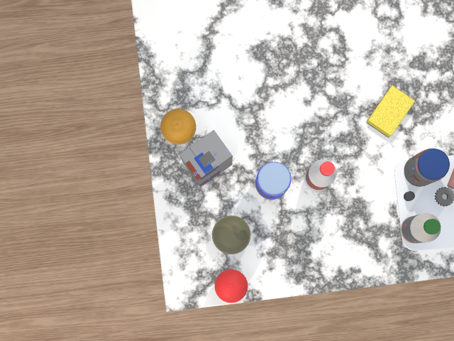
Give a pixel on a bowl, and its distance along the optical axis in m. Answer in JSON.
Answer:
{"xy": [231, 234], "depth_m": 2.061}

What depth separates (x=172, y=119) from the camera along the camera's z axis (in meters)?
2.018

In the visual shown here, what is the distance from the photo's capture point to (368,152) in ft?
6.837

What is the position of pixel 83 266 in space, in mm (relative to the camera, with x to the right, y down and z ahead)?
(-439, 294, 2694)

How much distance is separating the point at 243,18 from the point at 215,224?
1.641ft

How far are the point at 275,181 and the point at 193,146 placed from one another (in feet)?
0.652

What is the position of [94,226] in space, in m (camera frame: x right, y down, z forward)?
(-0.406, 0.171, 2.707)

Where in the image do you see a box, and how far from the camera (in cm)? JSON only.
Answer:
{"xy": [206, 158], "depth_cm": 190.2}

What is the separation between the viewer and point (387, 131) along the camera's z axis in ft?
6.726

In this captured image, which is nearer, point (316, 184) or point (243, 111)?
point (316, 184)

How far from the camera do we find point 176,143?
2.044 m

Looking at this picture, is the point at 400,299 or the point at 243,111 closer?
the point at 243,111

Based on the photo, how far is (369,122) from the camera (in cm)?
206.5

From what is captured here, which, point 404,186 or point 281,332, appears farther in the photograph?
point 281,332

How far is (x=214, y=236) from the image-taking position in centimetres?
204.6

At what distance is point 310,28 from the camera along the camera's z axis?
211.6 centimetres

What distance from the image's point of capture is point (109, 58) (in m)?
2.761

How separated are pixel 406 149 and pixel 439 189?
0.219 metres

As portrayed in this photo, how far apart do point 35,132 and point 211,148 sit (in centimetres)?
100.7
